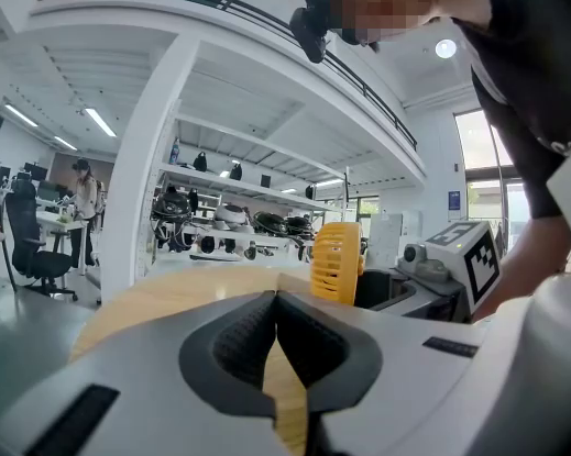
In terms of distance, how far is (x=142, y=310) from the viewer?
17.1 cm

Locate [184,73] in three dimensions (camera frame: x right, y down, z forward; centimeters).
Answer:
(-83.9, -129.1, 88.6)

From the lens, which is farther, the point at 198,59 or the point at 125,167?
the point at 198,59

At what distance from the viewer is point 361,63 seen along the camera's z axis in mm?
2575

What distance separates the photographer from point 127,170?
759mm

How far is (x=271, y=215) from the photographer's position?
5.769ft

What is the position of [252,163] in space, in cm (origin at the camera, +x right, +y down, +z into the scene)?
(-40.8, -81.0, 194.0)

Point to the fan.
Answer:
[337,260]

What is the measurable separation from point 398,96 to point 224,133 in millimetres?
5217

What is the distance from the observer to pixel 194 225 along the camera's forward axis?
1175mm

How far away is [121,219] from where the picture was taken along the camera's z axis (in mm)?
777

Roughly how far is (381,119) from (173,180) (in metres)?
3.020

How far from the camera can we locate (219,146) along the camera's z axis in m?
1.547

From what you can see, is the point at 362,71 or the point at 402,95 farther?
the point at 402,95

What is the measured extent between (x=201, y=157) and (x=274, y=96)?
4.438 feet

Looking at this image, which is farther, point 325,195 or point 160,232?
point 325,195

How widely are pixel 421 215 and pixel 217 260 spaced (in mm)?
4684

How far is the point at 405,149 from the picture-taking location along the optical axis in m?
2.687
